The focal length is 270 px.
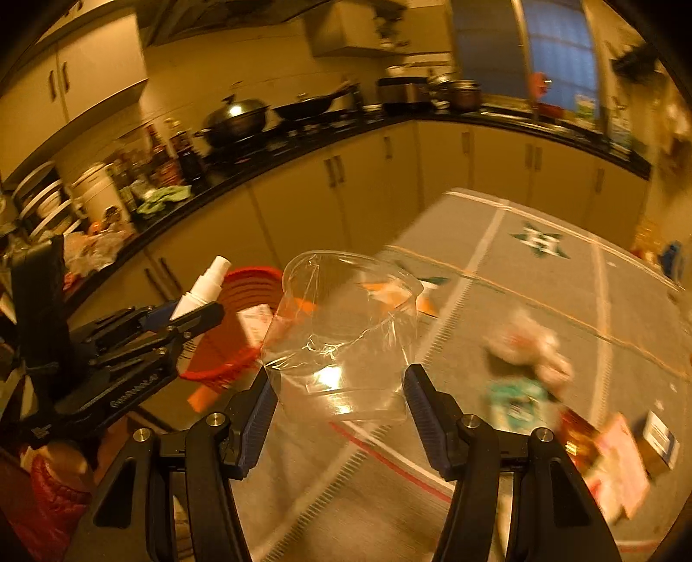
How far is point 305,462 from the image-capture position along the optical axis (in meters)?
0.189

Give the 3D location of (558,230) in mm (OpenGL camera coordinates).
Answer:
(401, 126, -354)

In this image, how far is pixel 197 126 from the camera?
929 millimetres

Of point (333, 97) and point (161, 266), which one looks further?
point (333, 97)

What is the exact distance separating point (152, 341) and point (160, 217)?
2.245 ft

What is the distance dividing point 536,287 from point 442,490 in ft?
0.887

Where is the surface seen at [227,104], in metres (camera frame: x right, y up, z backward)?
(-0.462, 0.790, -0.793)

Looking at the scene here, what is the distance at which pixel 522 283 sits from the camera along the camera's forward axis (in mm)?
288

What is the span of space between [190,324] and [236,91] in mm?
1415

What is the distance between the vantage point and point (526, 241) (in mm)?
346

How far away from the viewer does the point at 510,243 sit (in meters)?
0.349

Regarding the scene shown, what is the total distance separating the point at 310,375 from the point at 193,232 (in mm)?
767

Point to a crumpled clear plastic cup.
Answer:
[342, 329]

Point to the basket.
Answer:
[242,320]

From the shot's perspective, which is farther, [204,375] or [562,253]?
[562,253]

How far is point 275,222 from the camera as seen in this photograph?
0.921 m

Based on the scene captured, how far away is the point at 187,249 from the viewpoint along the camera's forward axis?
702 millimetres

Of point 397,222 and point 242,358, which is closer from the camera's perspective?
point 242,358

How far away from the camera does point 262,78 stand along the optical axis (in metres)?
1.025
